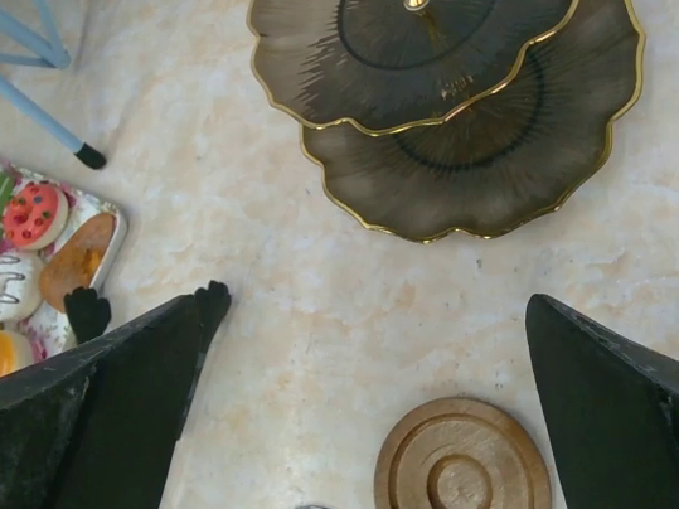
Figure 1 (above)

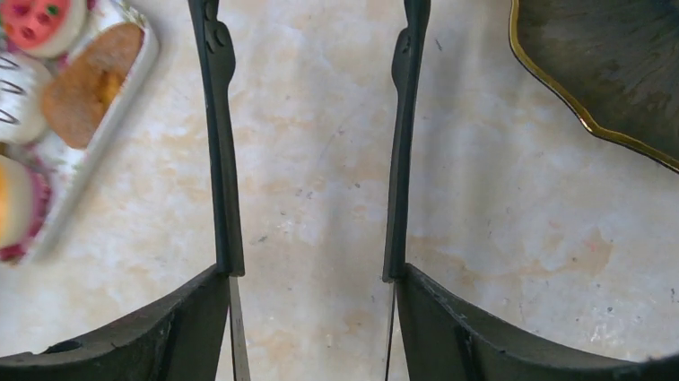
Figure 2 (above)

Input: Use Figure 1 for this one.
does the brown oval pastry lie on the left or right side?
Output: Left.
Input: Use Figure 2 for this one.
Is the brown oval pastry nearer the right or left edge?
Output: Left.
